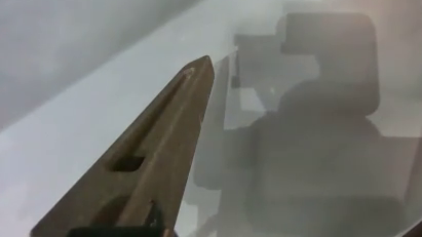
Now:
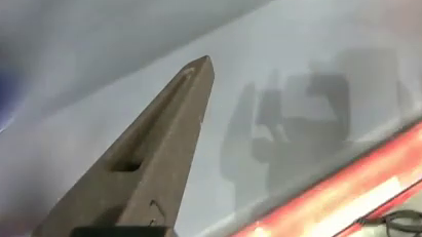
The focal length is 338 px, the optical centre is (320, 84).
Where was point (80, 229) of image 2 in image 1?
on the gripper
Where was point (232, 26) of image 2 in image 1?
[82, 87]
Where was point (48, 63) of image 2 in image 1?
out of view
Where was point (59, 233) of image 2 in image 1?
on the gripper
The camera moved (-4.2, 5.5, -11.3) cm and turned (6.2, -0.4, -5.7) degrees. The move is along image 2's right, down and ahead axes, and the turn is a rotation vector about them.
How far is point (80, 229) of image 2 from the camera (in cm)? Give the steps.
Match in image 1: it moves with the camera, so can't triangulate
Estimated depth ≈ 6.5 cm
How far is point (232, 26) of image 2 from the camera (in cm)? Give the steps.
Match in image 1: (82, 87)
Lens distortion: small
With the camera's turn undone = (82, 87) rotated by (-6.2, 0.4, 5.7) degrees = (84, 100)
Disparity in x = 84 − 232 = -148 px
Pixels from centre = 84 − 320 = -236 px
Depth = (focal length × move right − pixels from centre × move ahead) / disparity = (338 × (-4.2) − (-236) × (-11.3)) / (-148) = (-1419.6 − 2666.8) / (-148) = -4086.4 / (-148) = 27.6 cm
